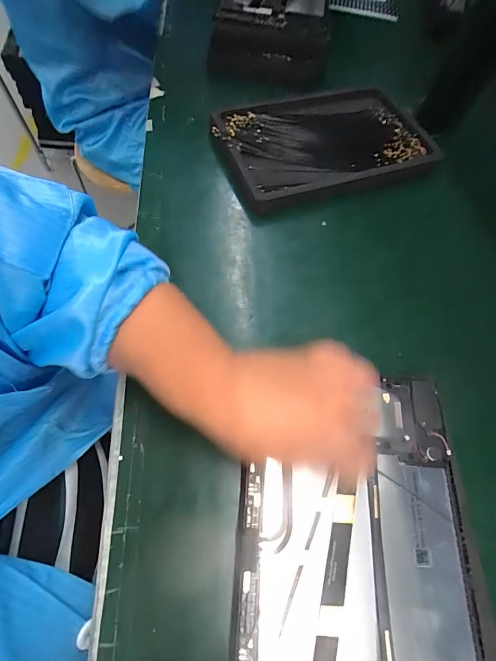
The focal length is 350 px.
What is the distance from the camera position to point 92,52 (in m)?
0.60

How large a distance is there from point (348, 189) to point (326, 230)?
0.06 metres

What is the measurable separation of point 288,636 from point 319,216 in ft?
1.18

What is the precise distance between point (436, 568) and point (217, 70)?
0.65 m

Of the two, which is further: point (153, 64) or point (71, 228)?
point (153, 64)

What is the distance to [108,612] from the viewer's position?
232mm

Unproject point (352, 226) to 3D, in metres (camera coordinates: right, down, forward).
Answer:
(0.113, -0.113, 0.382)

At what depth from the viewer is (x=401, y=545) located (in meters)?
0.24

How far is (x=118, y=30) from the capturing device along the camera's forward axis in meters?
0.52

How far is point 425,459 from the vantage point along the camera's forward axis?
0.26 m

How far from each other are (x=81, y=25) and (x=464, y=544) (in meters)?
0.82

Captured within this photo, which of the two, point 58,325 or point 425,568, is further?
point 425,568

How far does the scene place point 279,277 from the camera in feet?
1.17

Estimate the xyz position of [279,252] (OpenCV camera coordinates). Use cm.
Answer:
(3.3, -8.1, 36.6)

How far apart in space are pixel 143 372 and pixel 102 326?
39 millimetres

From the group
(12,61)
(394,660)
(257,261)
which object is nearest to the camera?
(394,660)

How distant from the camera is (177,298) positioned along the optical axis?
0.24 metres

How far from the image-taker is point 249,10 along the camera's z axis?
18.96 inches

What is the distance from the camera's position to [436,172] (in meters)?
0.41

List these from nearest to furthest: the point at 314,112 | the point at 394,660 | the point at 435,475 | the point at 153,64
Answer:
the point at 394,660 < the point at 435,475 < the point at 314,112 < the point at 153,64

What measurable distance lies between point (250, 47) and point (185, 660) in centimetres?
67.4

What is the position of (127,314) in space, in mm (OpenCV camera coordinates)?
(-76, -10, 222)
